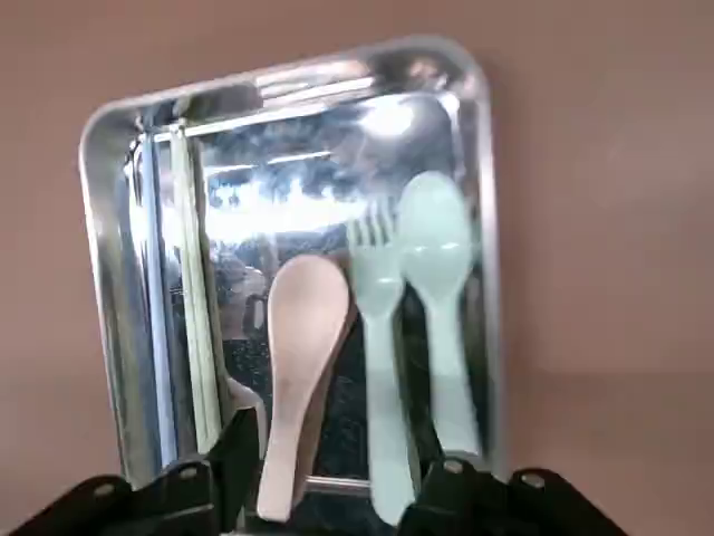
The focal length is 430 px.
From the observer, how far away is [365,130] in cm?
20.0

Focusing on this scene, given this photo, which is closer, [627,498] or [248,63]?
[627,498]

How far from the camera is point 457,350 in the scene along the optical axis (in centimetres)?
19.6

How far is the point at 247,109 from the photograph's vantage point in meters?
0.218

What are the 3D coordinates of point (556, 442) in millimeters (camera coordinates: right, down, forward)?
(88, 77, 191)

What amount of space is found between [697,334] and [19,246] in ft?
1.239

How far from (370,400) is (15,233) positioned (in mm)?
258

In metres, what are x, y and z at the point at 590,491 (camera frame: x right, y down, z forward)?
(0.103, 0.098, 0.189)

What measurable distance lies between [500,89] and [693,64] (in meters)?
0.070

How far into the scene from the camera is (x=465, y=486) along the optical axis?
0.096 metres

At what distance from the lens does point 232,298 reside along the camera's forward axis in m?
0.233

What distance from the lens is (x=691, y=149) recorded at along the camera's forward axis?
166 millimetres

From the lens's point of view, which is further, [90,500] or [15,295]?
[15,295]

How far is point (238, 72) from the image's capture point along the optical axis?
221 millimetres

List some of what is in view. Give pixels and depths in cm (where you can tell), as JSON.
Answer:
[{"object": "whitish utensil", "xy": [249, 400]}, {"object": "pale green spoon", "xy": [441, 290], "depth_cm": 19.5}, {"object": "thin bluish stick", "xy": [157, 307], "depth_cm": 24.6}, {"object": "cutlery box", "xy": [485, 290], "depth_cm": 19.0}, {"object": "pale green fork", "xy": [383, 380], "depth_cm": 20.7}, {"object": "cream-beige spoon", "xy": [301, 325], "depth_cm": 19.2}]

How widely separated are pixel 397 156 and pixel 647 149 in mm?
101

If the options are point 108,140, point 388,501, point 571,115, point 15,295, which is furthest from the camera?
point 15,295

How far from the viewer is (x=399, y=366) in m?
0.206
